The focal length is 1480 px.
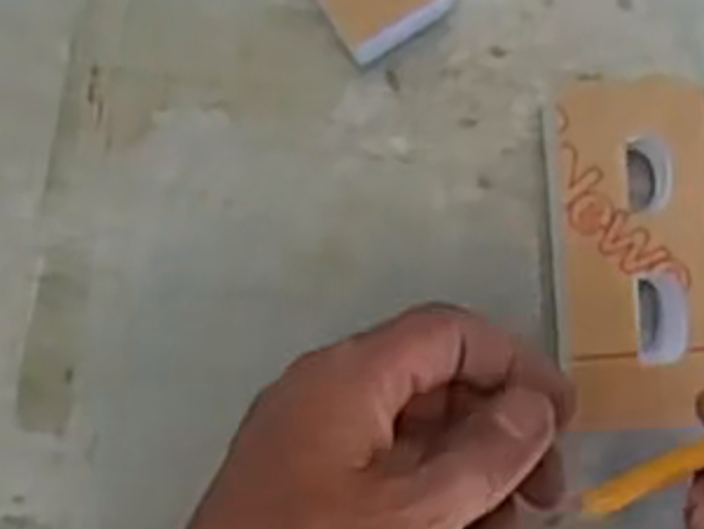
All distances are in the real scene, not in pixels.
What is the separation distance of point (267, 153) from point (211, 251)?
0.038m

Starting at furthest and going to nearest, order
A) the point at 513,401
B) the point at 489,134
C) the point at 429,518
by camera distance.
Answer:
the point at 489,134
the point at 513,401
the point at 429,518

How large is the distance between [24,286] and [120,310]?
3.3cm

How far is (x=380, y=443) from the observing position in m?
0.382

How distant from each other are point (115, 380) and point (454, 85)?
152 mm

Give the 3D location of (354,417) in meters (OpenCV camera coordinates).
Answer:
(0.001, 0.039, 0.383)

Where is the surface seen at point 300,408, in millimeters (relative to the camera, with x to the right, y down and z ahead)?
(-13, 37, 389)

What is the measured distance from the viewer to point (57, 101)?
50.7 cm

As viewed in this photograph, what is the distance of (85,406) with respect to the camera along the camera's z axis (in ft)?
1.664

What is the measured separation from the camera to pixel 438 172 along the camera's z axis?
19.77 inches

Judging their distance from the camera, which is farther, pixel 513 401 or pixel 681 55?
pixel 681 55

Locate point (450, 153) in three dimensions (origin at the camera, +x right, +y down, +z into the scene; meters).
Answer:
(0.034, -0.038, 0.502)

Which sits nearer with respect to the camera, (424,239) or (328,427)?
(328,427)

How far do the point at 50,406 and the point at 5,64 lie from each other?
116mm

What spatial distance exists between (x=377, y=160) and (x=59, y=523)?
16.1cm

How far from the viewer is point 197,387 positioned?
509 millimetres

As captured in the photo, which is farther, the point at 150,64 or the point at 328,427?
the point at 150,64

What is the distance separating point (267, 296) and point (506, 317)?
0.267 ft

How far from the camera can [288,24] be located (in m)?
0.506

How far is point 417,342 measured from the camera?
1.326ft

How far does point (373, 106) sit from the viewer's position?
50.4 cm

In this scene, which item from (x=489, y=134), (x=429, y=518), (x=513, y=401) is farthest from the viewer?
(x=489, y=134)

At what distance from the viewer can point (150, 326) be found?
509 millimetres
